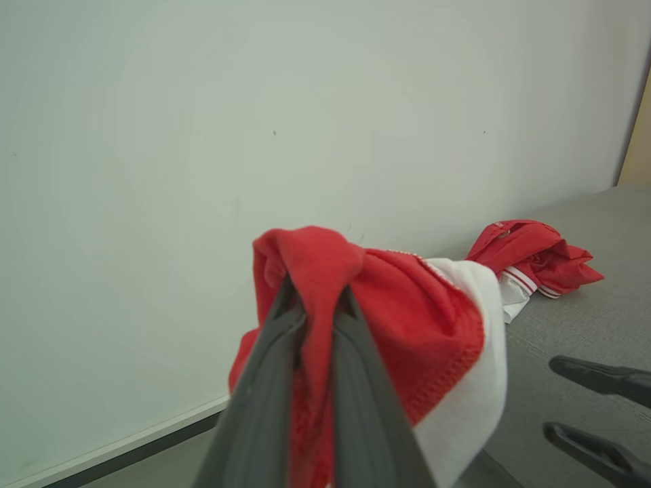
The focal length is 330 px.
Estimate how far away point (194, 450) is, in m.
0.646
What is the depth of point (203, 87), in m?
0.474
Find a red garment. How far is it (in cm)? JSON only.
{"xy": [521, 245], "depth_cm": 48.4}
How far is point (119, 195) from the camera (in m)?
0.469
